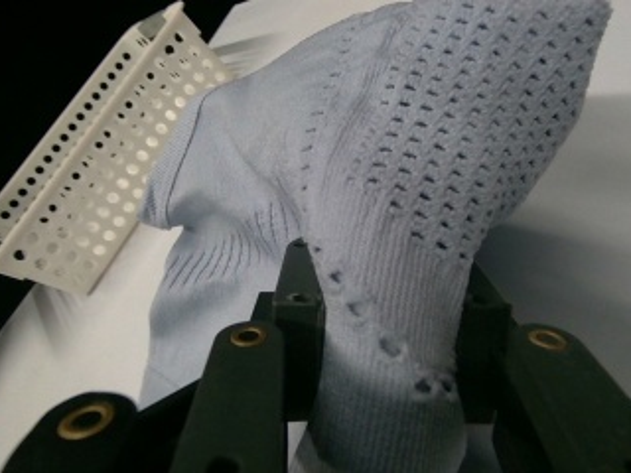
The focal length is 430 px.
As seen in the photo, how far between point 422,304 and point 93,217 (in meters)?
0.340

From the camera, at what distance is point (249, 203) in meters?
0.128

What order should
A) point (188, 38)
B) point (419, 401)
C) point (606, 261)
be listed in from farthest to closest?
point (188, 38)
point (606, 261)
point (419, 401)

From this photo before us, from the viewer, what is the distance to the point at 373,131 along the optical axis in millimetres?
75

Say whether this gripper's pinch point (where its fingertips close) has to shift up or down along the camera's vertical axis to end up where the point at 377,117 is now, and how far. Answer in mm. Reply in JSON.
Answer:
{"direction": "up", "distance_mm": 28}

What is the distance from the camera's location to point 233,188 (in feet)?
0.445

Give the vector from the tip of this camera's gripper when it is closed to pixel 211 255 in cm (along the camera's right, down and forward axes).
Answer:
(-5.1, 0.0, 4.9)

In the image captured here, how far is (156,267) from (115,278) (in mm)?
59

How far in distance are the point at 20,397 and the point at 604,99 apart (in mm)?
435

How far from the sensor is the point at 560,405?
55mm

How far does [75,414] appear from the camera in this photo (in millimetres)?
56

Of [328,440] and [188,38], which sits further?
[188,38]

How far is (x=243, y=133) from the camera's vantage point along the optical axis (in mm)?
125

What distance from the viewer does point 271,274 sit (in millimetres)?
129

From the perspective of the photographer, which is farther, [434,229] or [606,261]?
[606,261]

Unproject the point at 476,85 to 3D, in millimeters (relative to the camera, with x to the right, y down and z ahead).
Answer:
(28, -26, 72)

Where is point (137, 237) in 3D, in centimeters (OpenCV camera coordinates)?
(-14.9, 0.1, 36.4)

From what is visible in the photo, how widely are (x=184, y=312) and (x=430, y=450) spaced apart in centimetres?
11.8

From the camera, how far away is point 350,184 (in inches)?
2.98

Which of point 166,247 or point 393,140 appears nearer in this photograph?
point 393,140

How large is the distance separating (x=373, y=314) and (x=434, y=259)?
0.014 metres

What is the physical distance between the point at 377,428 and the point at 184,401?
1.23 inches

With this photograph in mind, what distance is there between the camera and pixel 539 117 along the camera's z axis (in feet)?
0.241

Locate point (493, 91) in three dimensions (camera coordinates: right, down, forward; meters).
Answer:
(0.031, -0.025, 0.072)

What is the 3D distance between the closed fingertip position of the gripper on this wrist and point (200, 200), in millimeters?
73

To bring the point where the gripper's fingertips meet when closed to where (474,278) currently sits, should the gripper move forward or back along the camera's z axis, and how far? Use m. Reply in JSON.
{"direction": "back", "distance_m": 0.030}

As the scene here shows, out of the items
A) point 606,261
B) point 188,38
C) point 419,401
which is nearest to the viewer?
point 419,401
